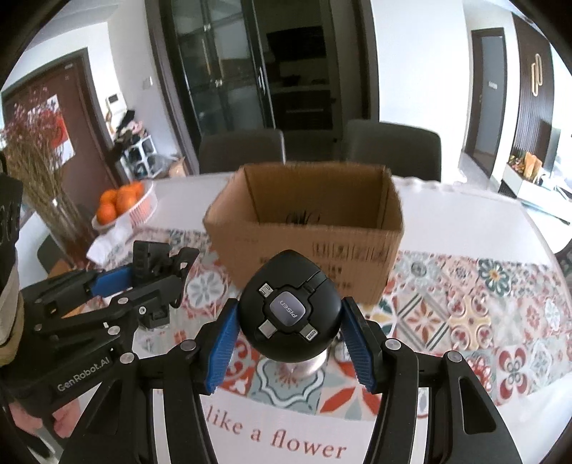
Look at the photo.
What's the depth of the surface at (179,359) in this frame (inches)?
2.6
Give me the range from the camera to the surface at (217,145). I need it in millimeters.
727
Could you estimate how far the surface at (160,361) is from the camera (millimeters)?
67
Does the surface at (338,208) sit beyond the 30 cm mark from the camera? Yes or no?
Yes
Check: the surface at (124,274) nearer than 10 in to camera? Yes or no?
Yes
